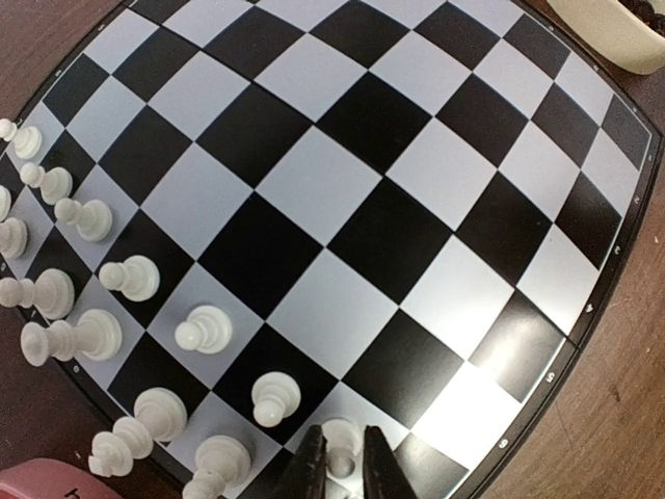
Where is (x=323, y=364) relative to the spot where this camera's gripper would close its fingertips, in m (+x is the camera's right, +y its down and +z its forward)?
(-0.007, -0.018, 0.019)

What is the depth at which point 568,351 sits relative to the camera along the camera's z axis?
0.383 ft

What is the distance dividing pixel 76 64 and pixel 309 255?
15.2cm

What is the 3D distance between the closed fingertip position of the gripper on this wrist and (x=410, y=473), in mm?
38

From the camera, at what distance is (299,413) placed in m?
0.110

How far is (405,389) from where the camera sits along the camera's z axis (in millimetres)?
112

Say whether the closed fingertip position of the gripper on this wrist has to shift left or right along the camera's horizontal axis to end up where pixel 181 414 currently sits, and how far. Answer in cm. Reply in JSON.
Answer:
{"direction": "left", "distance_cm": 5.6}

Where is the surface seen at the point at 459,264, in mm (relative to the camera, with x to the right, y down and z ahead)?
(41, 2, 117)

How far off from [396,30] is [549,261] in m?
0.114

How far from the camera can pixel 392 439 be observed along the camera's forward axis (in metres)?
0.110

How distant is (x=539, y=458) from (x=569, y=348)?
0.058 metres

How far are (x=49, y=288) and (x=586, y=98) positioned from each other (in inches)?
9.72

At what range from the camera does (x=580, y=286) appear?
120 mm

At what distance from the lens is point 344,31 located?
0.125 m

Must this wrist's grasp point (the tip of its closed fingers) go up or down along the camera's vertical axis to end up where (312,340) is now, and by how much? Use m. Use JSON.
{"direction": "up", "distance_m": 0.027}

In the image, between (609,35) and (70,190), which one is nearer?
(70,190)

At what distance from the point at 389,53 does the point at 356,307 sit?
3.97 inches

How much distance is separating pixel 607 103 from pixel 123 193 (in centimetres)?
22.5

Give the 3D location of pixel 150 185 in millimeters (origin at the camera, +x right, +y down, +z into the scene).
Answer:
(-71, -27, 115)

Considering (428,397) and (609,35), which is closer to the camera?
(428,397)

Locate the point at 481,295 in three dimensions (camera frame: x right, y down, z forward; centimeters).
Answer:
(4.9, 1.3, 11.7)

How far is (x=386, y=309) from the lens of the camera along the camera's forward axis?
0.115 m

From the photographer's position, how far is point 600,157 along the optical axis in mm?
126

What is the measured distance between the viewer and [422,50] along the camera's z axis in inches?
4.95

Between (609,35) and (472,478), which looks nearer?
(472,478)
